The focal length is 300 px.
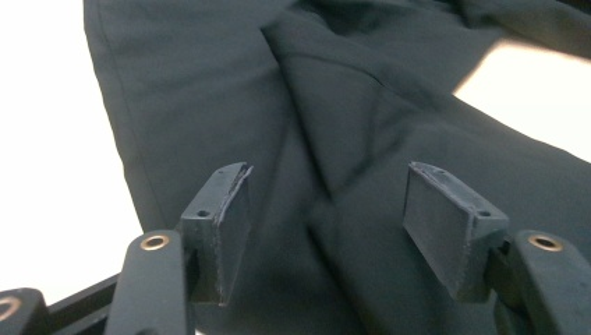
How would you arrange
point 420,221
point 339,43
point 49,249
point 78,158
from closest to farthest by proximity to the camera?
point 420,221 → point 49,249 → point 78,158 → point 339,43

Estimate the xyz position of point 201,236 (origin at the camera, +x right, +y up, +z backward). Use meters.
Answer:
(-0.022, -0.016, -0.071)

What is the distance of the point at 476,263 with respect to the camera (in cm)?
7.2

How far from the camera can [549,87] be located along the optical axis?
0.218 m

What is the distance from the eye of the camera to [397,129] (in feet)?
0.615

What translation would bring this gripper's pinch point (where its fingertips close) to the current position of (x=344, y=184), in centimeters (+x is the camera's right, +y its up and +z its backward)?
(1.8, -0.2, -5.3)

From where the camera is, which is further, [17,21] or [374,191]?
[17,21]

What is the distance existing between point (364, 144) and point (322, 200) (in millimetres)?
43

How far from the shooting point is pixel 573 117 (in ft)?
0.670

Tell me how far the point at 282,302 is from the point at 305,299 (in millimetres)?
10

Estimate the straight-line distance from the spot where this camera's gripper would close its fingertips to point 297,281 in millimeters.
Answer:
47

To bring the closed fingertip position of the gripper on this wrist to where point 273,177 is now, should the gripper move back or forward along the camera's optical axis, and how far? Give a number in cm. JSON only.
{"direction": "forward", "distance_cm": 5.8}

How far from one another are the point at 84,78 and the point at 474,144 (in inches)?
10.53

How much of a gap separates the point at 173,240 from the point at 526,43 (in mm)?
299

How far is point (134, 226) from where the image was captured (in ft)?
0.507

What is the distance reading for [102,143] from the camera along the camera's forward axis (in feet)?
0.604

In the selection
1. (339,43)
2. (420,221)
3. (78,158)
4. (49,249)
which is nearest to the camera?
(420,221)

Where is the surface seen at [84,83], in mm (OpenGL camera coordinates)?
(-150, 60, -213)

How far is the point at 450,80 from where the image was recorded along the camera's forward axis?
214 millimetres

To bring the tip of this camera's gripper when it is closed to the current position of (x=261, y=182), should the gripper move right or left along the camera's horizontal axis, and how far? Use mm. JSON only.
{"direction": "left", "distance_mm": 29}

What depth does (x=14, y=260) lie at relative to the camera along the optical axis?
0.471 feet

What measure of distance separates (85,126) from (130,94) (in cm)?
3.4

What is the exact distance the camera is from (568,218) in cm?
16.2

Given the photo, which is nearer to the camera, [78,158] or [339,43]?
[78,158]

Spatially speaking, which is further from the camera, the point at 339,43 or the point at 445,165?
the point at 339,43

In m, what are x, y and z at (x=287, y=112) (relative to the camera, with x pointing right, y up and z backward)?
(-0.005, 0.036, -0.197)

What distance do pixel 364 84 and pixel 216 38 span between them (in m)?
0.122
